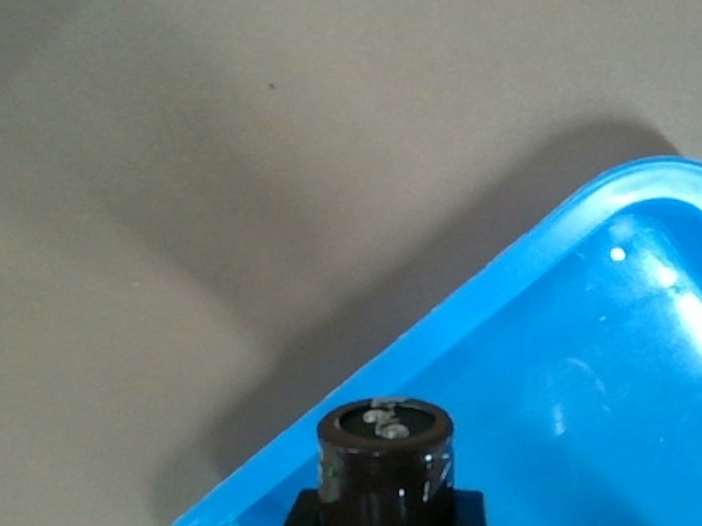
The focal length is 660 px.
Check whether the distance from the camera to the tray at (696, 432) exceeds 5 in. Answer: Yes
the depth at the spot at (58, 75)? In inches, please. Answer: Somewhere near 9.2 in.
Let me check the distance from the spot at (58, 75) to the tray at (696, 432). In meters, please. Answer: 0.270 m or so.
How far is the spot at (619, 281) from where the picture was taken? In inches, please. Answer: Around 9.1 in.
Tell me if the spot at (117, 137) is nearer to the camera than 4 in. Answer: No
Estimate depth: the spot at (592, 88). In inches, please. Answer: Roughly 8.5 in.
